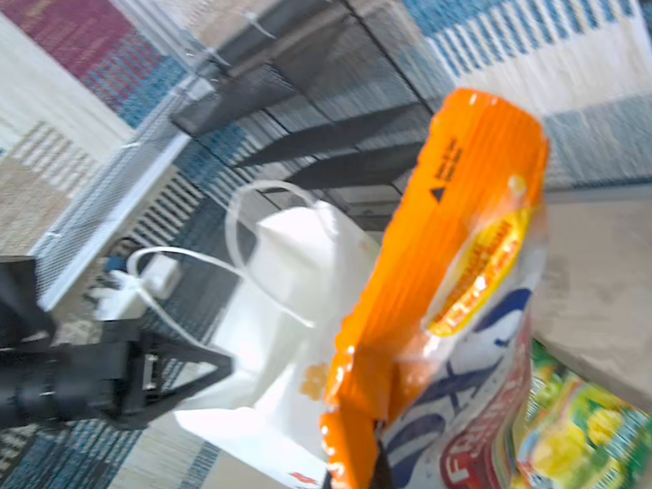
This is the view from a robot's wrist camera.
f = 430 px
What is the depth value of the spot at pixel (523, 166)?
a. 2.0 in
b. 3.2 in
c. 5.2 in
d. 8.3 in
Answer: b
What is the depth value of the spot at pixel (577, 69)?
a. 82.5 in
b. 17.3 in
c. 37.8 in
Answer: b
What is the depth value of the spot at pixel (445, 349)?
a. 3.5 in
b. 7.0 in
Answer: a
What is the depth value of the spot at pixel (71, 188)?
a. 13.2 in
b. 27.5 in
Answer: b
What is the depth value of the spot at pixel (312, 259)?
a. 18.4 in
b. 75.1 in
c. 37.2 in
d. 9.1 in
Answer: a
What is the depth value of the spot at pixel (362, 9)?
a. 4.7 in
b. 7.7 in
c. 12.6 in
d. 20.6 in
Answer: d
